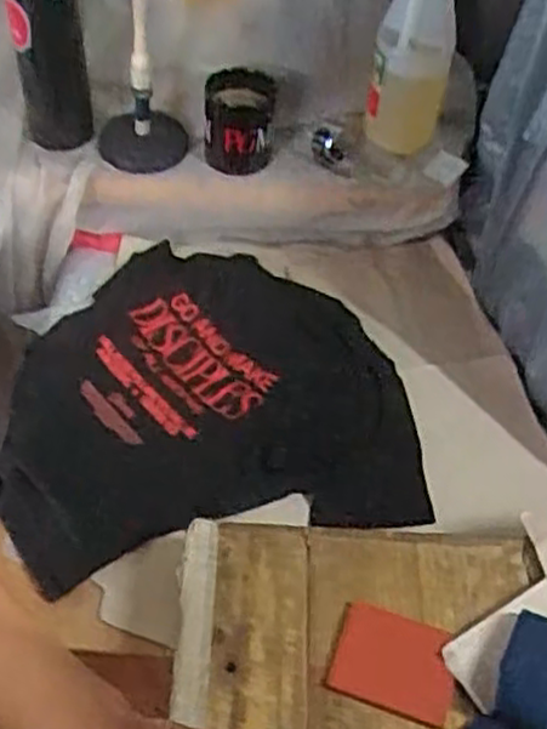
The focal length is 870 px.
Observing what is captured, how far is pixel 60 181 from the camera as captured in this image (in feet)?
3.402

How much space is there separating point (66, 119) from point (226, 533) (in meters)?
0.581

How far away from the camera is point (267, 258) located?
3.856 ft

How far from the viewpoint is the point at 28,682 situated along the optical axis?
1.419ft

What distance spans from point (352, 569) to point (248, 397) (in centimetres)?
28.0

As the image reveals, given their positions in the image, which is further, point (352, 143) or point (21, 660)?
point (352, 143)

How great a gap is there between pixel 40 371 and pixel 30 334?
5.5cm

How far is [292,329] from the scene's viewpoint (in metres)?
1.086

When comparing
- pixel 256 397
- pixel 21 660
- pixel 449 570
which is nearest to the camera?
pixel 21 660

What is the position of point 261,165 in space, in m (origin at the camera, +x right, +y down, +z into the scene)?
(-0.016, -0.254, 1.112)

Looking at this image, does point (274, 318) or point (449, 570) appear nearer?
point (449, 570)

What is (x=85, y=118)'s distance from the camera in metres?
1.067

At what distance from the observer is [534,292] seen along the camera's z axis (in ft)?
3.238

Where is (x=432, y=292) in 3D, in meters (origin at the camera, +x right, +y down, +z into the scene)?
(0.202, -0.091, 1.121)

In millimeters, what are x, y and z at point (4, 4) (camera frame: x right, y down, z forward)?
(-304, -407, 970)

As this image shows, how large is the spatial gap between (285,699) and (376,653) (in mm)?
81

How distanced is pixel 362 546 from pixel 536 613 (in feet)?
0.501

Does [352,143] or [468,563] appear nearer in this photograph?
[468,563]

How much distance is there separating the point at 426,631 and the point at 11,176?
73.0cm

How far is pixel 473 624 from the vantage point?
71.2 cm

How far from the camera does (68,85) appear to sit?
1038 mm

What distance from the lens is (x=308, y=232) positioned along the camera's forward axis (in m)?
1.161

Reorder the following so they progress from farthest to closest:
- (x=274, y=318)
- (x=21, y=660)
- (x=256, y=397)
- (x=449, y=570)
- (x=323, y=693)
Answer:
(x=274, y=318)
(x=256, y=397)
(x=449, y=570)
(x=323, y=693)
(x=21, y=660)
